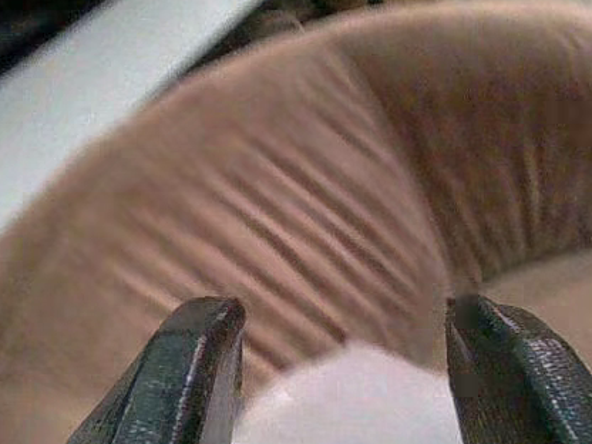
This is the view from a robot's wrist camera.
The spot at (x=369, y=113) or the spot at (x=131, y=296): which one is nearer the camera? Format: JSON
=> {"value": "spot at (x=131, y=296)"}
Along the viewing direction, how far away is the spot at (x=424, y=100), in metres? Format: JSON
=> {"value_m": 0.623}
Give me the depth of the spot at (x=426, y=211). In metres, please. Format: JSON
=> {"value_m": 0.642}
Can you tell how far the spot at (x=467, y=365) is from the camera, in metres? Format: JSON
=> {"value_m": 0.089}
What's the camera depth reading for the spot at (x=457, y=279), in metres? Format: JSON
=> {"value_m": 0.682}
